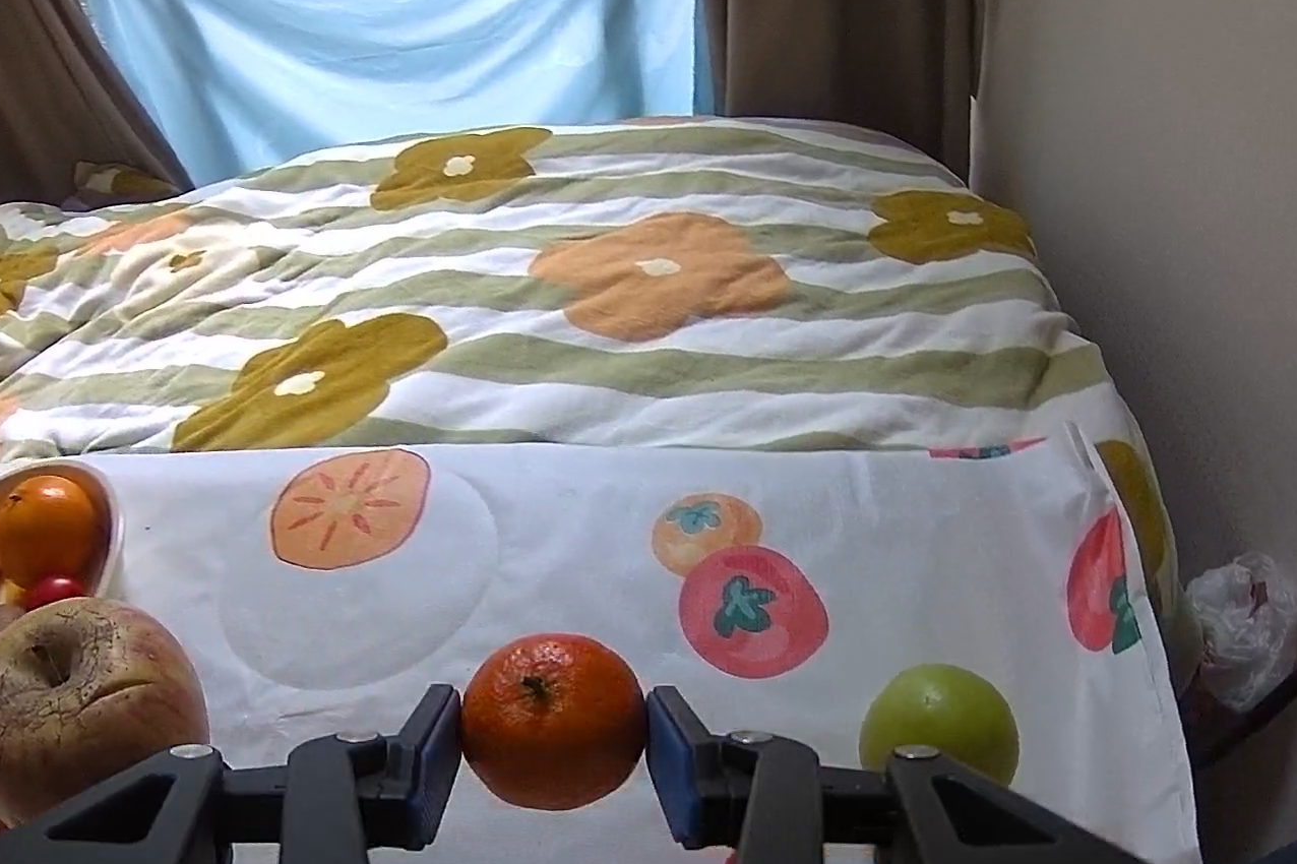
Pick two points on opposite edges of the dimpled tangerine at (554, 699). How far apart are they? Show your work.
Real size ≈ 3.2 cm
Edges: (554, 633), (554, 810)
Size in pixels = 810 - 633 = 177 px
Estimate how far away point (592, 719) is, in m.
0.12
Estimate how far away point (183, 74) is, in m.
1.32
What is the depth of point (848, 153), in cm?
98.8
